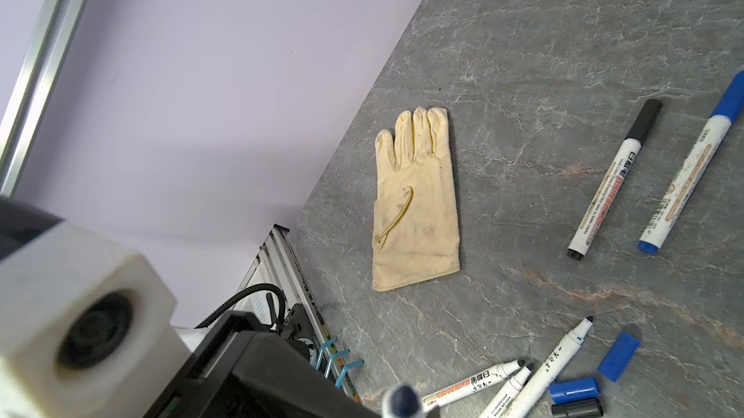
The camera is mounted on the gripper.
Longest visible extent of the cream glove at pixel x=414, y=204?
a) 0.44 m
b) 0.23 m
=> b
